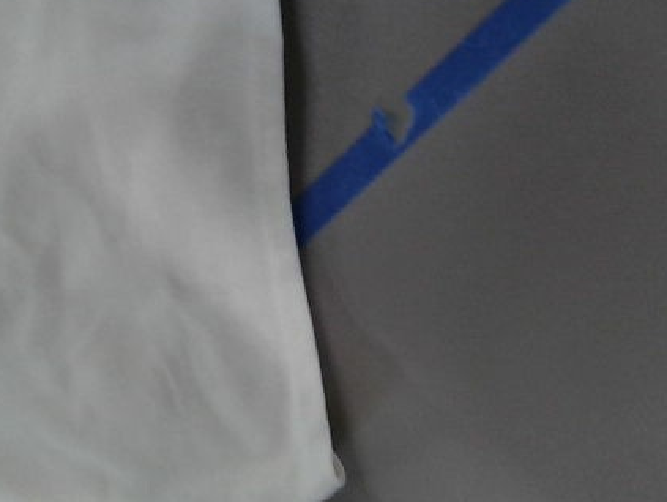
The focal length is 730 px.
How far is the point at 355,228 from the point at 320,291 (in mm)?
19

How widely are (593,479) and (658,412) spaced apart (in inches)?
0.93

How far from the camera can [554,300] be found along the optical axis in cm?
18.1

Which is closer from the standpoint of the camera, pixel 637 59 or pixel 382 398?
pixel 637 59

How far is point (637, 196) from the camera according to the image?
17.5 cm

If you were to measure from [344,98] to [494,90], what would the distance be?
3.6 cm

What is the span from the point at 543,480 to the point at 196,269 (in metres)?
0.106

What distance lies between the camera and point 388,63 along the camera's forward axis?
0.582 ft

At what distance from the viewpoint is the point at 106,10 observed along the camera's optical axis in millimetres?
181

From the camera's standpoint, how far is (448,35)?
175 millimetres

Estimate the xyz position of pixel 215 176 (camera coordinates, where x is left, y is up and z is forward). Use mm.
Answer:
(30, 19, 184)

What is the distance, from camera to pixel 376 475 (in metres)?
0.194

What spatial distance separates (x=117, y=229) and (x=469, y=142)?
91mm

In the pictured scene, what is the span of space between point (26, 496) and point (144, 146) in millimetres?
106

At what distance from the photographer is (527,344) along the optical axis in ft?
0.603

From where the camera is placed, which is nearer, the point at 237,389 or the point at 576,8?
the point at 576,8

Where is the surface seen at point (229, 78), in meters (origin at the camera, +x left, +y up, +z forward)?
(0.026, 0.042, 0.181)

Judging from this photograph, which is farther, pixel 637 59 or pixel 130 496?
pixel 130 496

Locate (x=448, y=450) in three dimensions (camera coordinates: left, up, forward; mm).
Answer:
(-30, -53, 191)

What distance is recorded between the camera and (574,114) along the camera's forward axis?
0.174 metres

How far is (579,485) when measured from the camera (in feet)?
0.617
